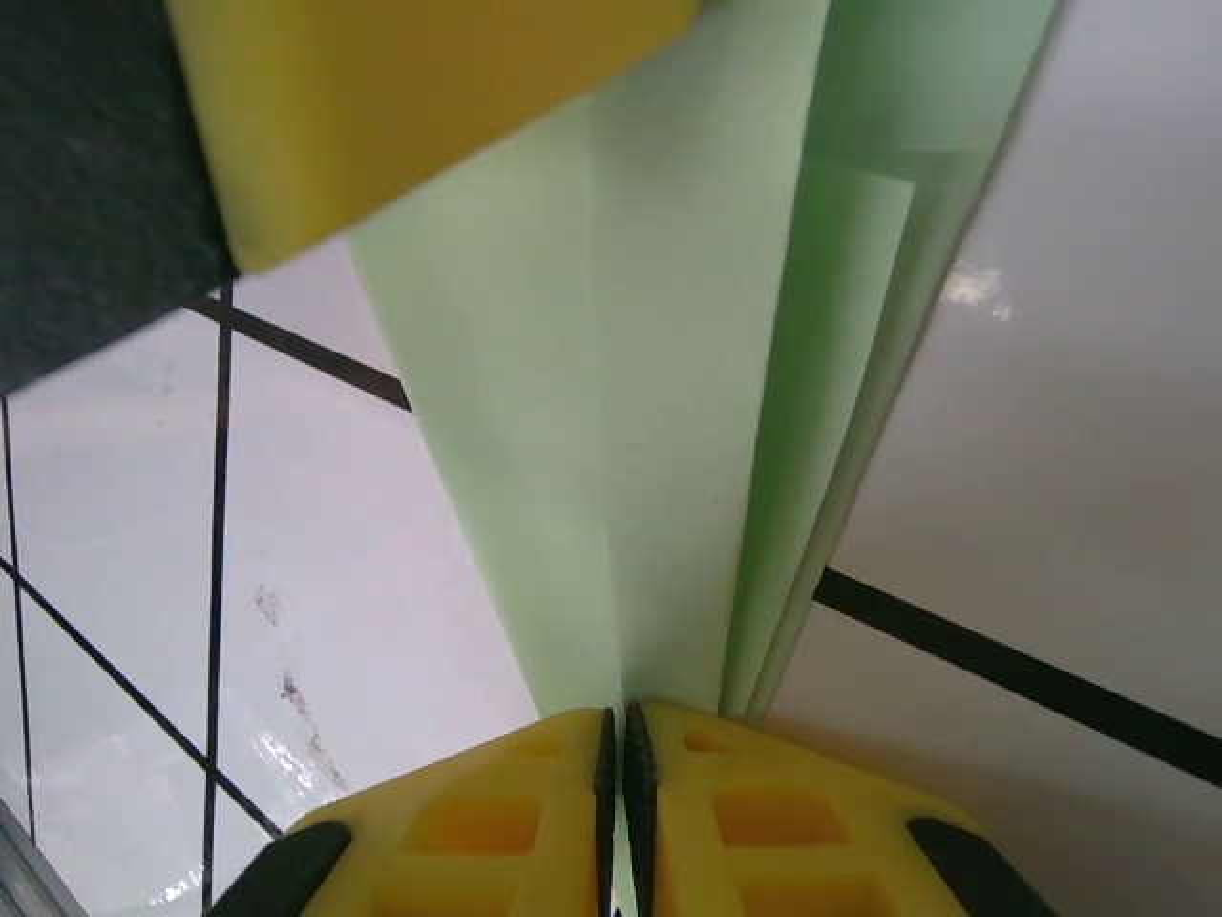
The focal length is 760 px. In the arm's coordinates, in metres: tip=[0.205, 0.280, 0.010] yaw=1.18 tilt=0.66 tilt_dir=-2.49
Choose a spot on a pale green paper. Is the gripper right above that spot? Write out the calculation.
Pale green paper: at (850, 214)
Spot straight below the gripper: (627, 745)
Gap right in the image ≈ 0.028 m
Gap up in the image ≈ 0.059 m
Image right, in the arm's axes = (cos(yaw), sin(yaw)) = (cos(1.18), sin(1.18)) = (0.381, 0.925)
Image up, in the arm's axes = (-sin(yaw), cos(yaw)) = (-0.925, 0.381)
Move = gap right * image right + gap up * image up = 0.028 * (0.381, 0.925) + 0.059 * (-0.925, 0.381) = (-0.044, 0.048) m
New position = tip + move = (0.205, 0.280) + (-0.044, 0.048) = (0.161, 0.328) m
Distance to move = sqrt((-0.044)^2 + 0.048^2) = 0.065 m
Lined up (within 0.02 m)? 0.065 >= 0.02, so no
